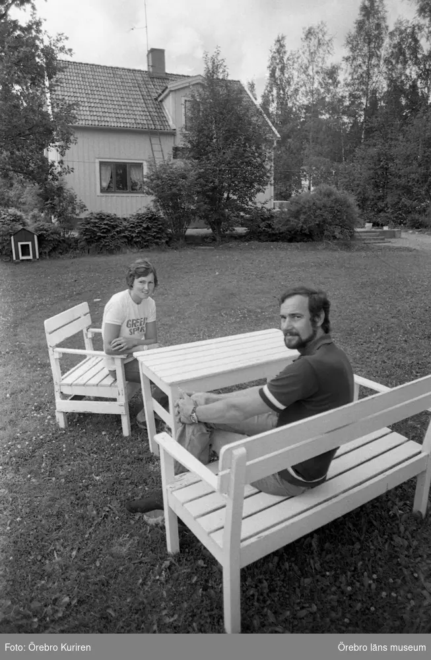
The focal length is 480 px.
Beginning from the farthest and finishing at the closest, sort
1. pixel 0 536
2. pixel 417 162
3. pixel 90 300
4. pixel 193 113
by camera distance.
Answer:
1. pixel 193 113
2. pixel 90 300
3. pixel 417 162
4. pixel 0 536

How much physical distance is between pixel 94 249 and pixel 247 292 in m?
4.82

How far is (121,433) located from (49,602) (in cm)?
136

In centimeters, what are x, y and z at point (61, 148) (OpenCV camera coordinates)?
(-304, -357, 944)

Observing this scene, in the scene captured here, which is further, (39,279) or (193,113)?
(193,113)

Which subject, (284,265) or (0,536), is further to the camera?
(284,265)

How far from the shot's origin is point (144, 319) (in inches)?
127

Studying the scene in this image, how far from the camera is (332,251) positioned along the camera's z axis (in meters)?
10.2

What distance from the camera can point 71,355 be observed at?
15.6 ft

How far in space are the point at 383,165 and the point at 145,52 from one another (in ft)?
11.2

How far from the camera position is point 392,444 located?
2199 mm

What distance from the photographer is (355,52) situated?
3.50 meters

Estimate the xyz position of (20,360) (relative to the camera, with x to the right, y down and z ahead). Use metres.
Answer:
(-1.86, 0.29, 4.59)

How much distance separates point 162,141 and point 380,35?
9352 millimetres

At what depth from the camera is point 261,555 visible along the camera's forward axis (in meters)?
1.60

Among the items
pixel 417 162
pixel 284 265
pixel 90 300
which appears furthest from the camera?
pixel 284 265

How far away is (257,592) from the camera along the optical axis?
5.89 feet

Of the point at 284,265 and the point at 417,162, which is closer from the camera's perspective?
the point at 417,162

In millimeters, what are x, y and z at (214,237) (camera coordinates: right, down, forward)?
(-16, -2209, 11422)

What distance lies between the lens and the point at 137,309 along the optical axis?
125 inches

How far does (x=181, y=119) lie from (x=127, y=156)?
2.31 meters

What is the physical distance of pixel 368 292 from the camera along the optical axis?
6.81 meters

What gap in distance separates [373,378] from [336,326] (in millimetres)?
1533
